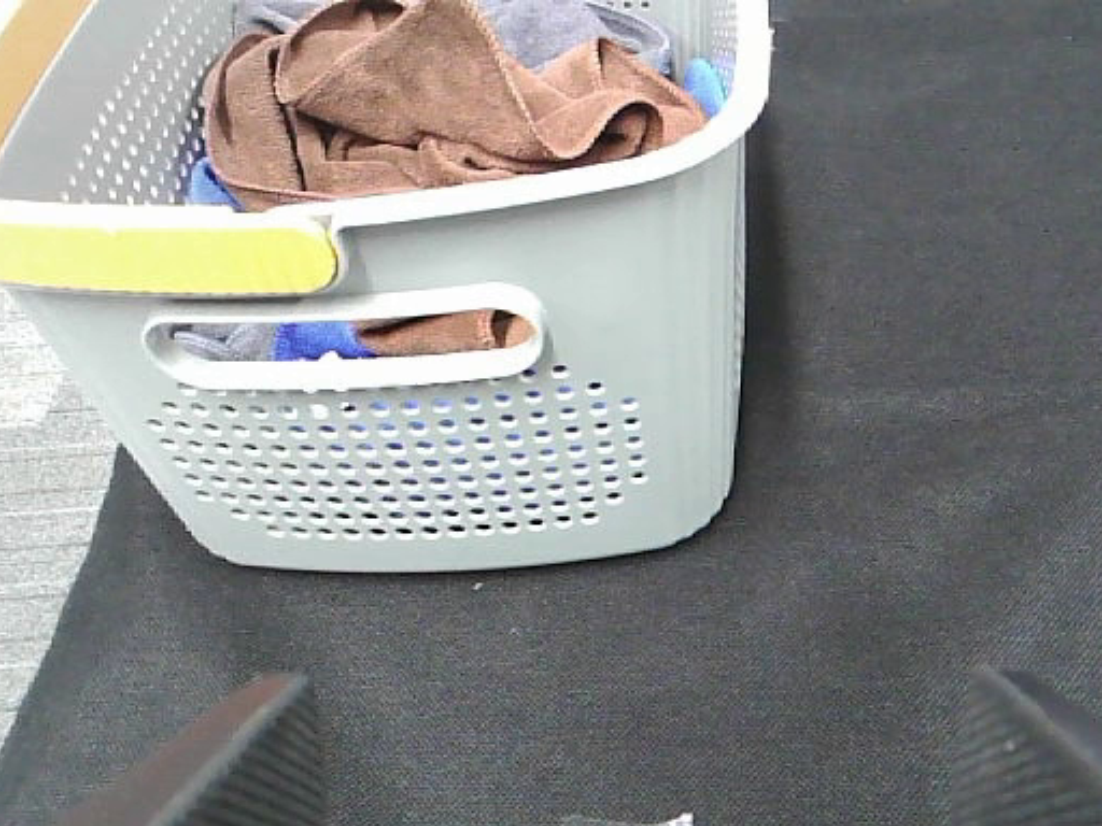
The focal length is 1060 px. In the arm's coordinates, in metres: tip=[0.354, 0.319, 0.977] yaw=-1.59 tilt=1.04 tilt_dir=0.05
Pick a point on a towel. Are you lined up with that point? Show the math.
Towel: at (418, 97)
Going straight down, the gripper lands: below the image
Gap right in the image ≈ -0.106 m
Gap up in the image ≈ 0.357 m
Image right, in the arm's axes = (cos(yaw), sin(yaw)) = (cos(-1.59), sin(-1.59)) = (-0.019, -1.000)
Image up, in the arm's axes = (-sin(yaw), cos(yaw)) = (1.000, -0.019)
Move = gap right × image right + gap up × image up = -0.106 × (-0.019, -1.000) + 0.357 × (1.000, -0.019) = (0.359, 0.099) m
New position = tip + move = (0.354, 0.319) + (0.359, 0.099) = (0.713, 0.418) m
Length of the move = √(0.359² + 0.099²) = 0.372 m
Lined up (within 0.02 m)? 0.372 ≥ 0.02, so no
